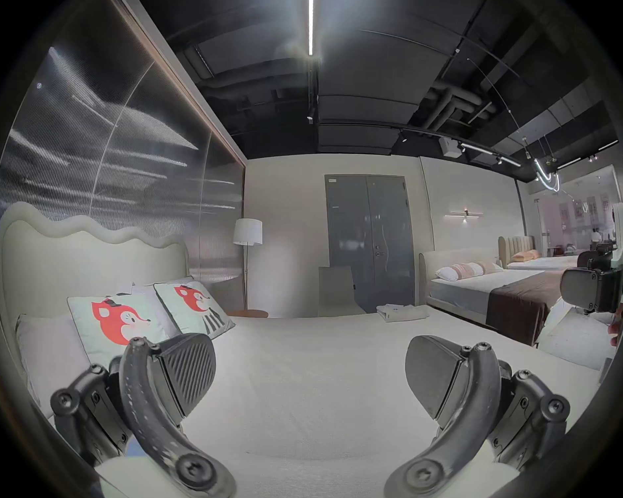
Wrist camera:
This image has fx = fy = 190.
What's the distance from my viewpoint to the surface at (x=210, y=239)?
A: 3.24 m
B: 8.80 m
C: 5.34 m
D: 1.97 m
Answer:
D: 1.97 m
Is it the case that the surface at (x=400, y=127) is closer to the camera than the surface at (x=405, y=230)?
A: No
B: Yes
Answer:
B: Yes
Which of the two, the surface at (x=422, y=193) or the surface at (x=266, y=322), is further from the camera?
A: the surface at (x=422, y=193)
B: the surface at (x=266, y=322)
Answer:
A: the surface at (x=422, y=193)
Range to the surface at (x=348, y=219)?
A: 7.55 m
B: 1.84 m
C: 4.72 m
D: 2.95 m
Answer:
D: 2.95 m
